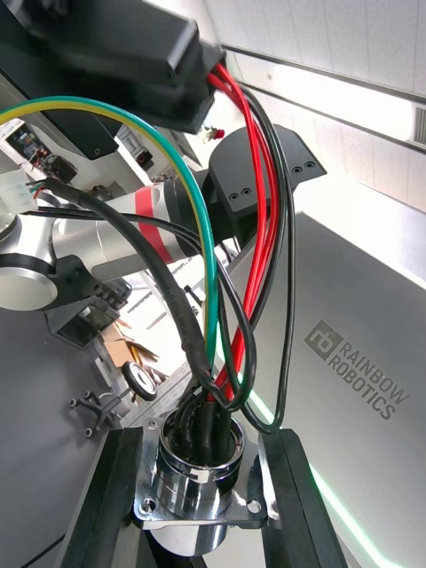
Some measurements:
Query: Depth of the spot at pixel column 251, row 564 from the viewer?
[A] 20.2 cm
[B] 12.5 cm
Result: A
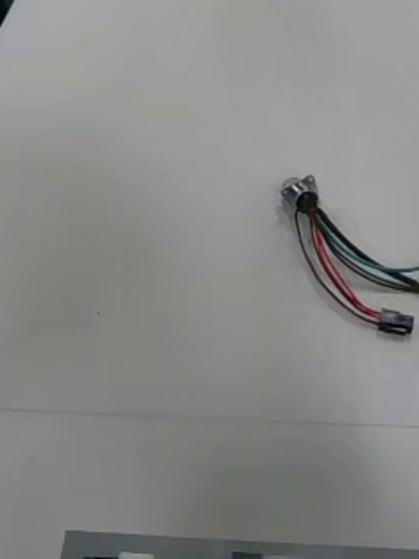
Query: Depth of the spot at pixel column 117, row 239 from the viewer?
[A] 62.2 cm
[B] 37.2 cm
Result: A
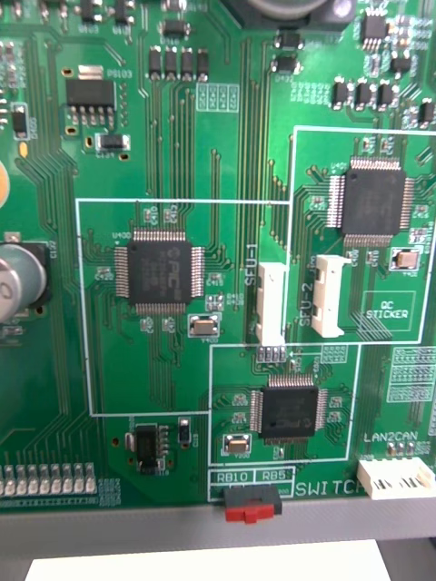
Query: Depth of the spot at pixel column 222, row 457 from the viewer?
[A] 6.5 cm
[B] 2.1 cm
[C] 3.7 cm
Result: A
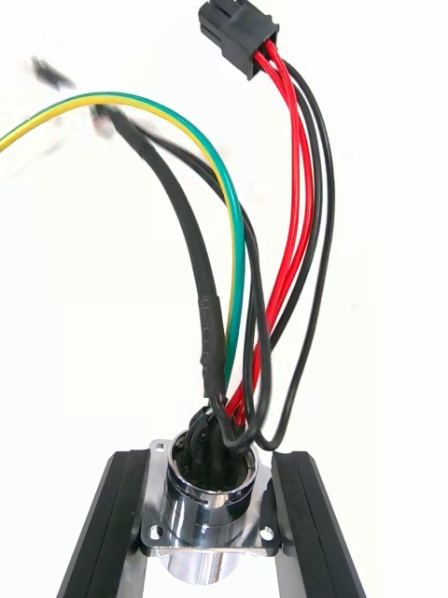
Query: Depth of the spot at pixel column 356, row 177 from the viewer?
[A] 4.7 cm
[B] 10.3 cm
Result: B
